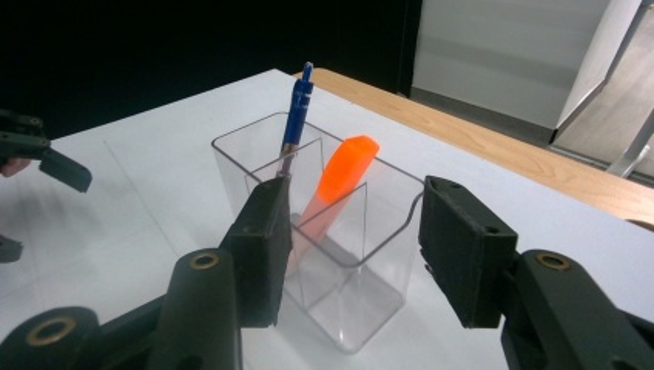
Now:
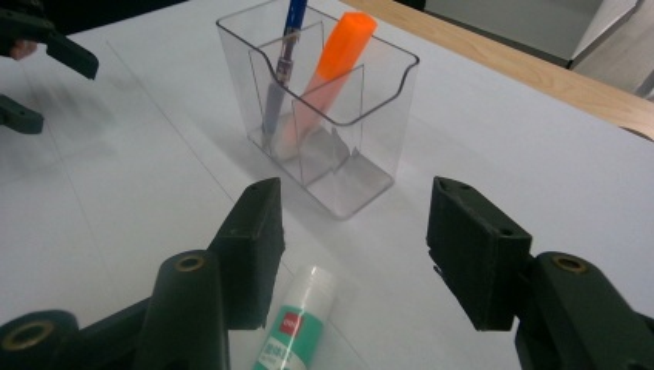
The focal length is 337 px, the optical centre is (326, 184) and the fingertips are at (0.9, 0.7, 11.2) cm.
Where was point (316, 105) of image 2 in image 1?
[315, 233]
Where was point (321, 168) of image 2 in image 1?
[324, 286]
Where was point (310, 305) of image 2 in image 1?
out of view
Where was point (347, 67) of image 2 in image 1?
[349, 188]
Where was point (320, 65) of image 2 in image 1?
[320, 188]
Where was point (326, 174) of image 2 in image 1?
[330, 293]
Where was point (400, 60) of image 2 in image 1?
[406, 184]
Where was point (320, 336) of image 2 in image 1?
out of view
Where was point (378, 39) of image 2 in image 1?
[381, 161]
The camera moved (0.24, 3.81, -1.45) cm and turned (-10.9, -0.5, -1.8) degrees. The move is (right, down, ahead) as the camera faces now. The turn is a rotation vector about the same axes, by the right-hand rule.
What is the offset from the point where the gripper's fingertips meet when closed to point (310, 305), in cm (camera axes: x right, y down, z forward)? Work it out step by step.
In image 1: out of view, so can't triangulate
Estimated depth ≈ 17.3 cm
Right of the camera = (x - centre x) × depth / focal length = (310 - 326) × 17.3 / 337 = -0.8 cm
Down from the camera = (y - centre y) × depth / focal length = (305 - 184) × 17.3 / 337 = 6.2 cm
Offset = (right, down, depth) - fingertips = (-0.8, 6.2, 17.3) - (0.9, 0.7, 11.2) = (-1.7, 5.5, 6.1) cm
Between the fingers? no
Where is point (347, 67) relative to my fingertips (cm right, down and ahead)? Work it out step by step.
In image 1: (349, 188)
Lens distortion: small
Without the rotation = (349, 188) rotated by (10.9, 0.5, 1.8) degrees = (353, 124)
Shift in y = 124 - 67 = 57 px
Pixels from centre = 124 - 184 = -60 px
Depth = (focal length × move down - pixels from centre × move ahead) / shift = (337 × 3.81 - (-60) × (-1.45)) / 57 = (1283.97 - 87) / 57 = 1196.97 / 57 = 21.0 cm
Right of the camera = (x - centre x) × depth / focal length = (347 - 326) × 21.0 / 337 = 1.3 cm
Down from the camera = (y - centre y) × depth / focal length = (67 - 184) × 21.0 / 337 = -7.3 cm
Offset = (right, down, depth) - fingertips = (1.3, -7.3, 21.0) - (0.9, 0.7, 11.2) = (0.4, -8.0, 9.8) cm
Between the fingers? no
